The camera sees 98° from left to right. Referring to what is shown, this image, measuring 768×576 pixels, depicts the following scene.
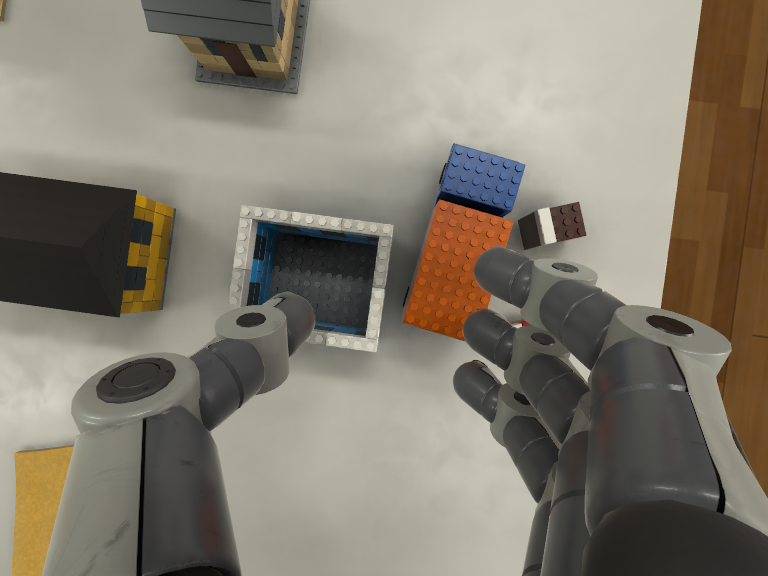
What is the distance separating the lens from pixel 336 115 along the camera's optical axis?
10.20 inches

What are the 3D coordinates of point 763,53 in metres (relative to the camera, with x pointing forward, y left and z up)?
(1.042, -1.183, 0.731)

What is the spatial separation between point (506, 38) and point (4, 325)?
45.1cm

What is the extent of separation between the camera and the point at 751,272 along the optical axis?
1.041 meters

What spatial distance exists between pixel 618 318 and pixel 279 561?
303 millimetres

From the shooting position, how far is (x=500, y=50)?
257mm

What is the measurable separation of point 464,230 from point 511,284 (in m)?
0.084

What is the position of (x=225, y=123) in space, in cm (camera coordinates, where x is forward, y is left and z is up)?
(26.0, 12.3, 12.8)

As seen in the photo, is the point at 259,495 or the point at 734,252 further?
the point at 734,252

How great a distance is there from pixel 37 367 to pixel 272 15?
1.020 ft

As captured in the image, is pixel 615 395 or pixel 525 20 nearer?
pixel 615 395

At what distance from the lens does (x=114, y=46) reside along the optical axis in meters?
0.262

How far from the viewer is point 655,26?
0.256m

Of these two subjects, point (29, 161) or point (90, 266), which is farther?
point (29, 161)

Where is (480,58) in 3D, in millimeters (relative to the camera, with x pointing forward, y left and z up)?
(257, -74, 177)

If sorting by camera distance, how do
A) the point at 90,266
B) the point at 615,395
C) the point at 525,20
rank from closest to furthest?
the point at 615,395 < the point at 90,266 < the point at 525,20

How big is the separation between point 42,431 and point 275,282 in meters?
0.218

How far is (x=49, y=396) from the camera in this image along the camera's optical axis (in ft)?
0.859

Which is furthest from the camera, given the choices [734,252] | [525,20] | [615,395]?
[734,252]

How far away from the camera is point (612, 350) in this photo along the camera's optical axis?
0.080 meters

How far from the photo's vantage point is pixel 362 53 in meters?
0.259

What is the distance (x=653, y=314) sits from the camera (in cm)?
8.8

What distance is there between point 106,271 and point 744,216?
5.096ft
